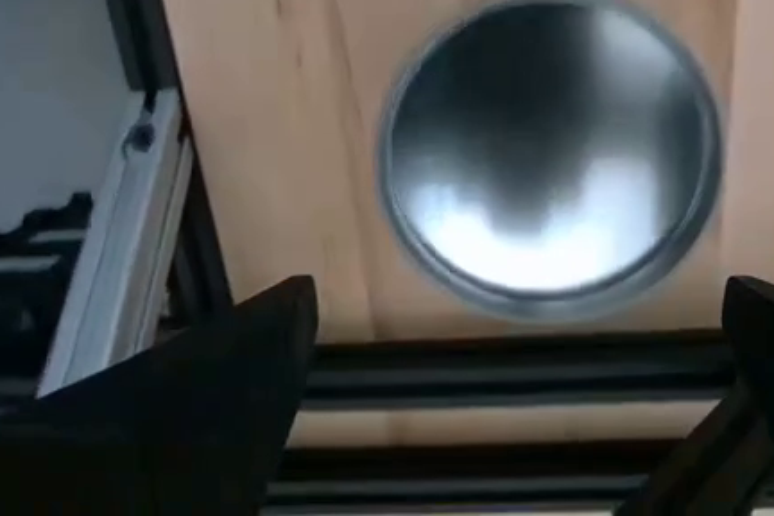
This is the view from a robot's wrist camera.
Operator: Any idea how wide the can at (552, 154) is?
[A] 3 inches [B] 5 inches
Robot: [B] 5 inches
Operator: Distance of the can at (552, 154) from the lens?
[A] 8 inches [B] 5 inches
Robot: [A] 8 inches
